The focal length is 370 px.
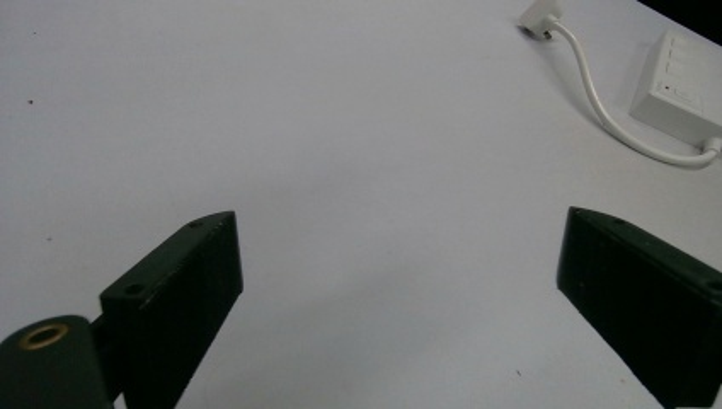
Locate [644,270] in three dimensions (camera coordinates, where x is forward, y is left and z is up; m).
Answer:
(0.071, -0.055, -0.013)

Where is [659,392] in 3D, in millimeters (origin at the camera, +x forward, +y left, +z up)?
(69, -56, -35)

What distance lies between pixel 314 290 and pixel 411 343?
48 mm

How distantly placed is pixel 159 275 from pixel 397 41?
0.33 m

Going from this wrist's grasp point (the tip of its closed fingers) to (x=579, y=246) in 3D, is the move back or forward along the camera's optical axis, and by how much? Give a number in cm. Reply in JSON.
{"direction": "back", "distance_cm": 2.4}

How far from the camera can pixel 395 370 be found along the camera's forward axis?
0.493 feet

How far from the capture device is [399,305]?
169mm

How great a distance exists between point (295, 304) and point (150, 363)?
3.93 inches

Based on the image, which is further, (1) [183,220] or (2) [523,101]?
(2) [523,101]

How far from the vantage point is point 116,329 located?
0.200ft

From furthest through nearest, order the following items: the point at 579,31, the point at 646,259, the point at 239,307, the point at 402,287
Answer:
the point at 579,31 > the point at 402,287 > the point at 239,307 > the point at 646,259

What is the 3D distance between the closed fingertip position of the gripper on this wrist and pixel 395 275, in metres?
0.07

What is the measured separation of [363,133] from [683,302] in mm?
199

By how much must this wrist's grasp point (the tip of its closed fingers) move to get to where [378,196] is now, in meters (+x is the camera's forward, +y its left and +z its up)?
(0.097, 0.000, 0.012)

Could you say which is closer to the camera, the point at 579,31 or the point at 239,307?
the point at 239,307

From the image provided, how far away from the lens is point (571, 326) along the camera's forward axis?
0.18 metres

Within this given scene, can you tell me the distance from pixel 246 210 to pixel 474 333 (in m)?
0.12

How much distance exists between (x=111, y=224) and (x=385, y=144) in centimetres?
15.7

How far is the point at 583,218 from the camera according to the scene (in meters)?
0.09

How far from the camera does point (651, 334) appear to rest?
2.76 inches

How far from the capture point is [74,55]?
243 mm

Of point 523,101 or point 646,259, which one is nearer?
point 646,259

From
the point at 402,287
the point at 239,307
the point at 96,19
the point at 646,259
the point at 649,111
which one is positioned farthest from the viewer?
the point at 649,111

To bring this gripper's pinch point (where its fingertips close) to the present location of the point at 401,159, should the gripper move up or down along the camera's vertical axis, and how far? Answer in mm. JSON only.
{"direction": "up", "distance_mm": 36}

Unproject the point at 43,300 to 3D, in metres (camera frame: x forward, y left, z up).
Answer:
(0.143, 0.124, -0.037)

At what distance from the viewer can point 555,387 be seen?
0.16 metres

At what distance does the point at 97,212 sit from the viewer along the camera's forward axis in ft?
0.56
